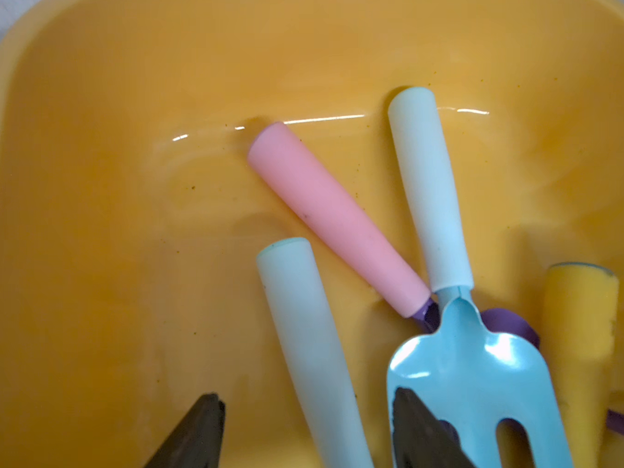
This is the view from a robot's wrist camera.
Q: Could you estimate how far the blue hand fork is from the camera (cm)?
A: It's 11.7 cm away.
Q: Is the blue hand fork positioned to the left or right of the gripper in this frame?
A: Looks like right.
